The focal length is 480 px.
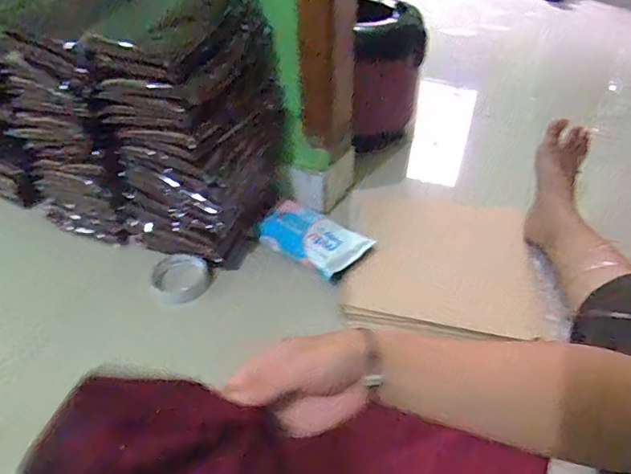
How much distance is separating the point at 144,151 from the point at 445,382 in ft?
1.769

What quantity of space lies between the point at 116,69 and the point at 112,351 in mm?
1711

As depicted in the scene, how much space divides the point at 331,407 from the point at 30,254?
199.2 cm

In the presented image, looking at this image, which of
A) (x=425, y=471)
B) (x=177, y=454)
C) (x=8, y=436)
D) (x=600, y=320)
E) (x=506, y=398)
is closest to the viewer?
(x=177, y=454)

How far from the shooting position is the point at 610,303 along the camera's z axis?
23.17 inches

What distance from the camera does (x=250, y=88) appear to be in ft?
2.364

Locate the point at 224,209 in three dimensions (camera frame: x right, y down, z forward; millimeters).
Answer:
(-131, -40, 693)

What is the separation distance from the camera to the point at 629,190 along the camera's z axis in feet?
4.075

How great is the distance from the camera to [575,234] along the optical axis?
2.258 feet

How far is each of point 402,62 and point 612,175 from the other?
0.642 metres

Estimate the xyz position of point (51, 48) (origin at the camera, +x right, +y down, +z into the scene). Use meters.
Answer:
(-0.358, -0.256, 0.655)

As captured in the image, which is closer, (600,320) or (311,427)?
(311,427)

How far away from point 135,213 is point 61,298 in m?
1.580

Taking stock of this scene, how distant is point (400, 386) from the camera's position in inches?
13.08

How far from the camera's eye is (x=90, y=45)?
62.7cm

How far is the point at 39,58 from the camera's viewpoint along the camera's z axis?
672mm

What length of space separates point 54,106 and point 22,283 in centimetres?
155.4

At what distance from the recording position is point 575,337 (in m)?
0.605

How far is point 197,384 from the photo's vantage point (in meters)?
0.299

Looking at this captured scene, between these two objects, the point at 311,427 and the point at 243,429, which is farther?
the point at 311,427

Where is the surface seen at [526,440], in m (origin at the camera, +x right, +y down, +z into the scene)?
(0.141, 0.136, 0.322)

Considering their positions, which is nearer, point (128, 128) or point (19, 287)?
point (128, 128)

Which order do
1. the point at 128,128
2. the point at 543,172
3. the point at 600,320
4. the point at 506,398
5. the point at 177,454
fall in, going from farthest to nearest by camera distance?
the point at 543,172 > the point at 128,128 > the point at 600,320 > the point at 506,398 > the point at 177,454
